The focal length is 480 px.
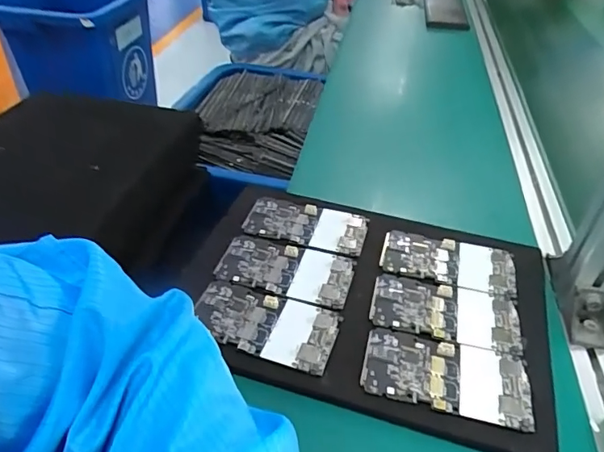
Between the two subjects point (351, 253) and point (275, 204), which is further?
point (275, 204)

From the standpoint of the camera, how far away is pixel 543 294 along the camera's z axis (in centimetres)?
46.3

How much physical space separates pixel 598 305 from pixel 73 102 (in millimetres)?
661

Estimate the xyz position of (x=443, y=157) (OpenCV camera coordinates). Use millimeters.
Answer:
(434, -209, 1478)

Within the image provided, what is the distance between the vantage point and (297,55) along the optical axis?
1315mm

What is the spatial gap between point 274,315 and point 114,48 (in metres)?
1.355

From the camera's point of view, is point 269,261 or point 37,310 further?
point 269,261

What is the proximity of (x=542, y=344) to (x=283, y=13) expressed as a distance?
1138 mm

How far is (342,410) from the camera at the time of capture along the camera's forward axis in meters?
0.387

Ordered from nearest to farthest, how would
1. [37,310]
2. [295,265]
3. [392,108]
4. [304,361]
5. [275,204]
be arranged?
1. [37,310]
2. [304,361]
3. [295,265]
4. [275,204]
5. [392,108]

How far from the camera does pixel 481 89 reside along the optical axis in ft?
4.305

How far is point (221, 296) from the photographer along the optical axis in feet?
1.504

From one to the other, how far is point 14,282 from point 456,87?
50.32 inches

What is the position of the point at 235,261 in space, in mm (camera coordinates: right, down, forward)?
(-68, 36, 491)

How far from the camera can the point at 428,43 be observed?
3.950ft

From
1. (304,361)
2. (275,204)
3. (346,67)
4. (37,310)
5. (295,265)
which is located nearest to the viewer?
(37,310)

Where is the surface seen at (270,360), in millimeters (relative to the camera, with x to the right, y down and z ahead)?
(-27, 114, 408)

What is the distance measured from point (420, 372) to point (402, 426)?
0.155 ft

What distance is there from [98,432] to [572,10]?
1.967 metres

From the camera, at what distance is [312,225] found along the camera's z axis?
53.9 cm

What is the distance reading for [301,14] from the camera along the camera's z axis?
1.323 m

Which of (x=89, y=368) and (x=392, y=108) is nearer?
(x=89, y=368)

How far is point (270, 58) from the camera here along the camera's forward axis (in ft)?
4.294
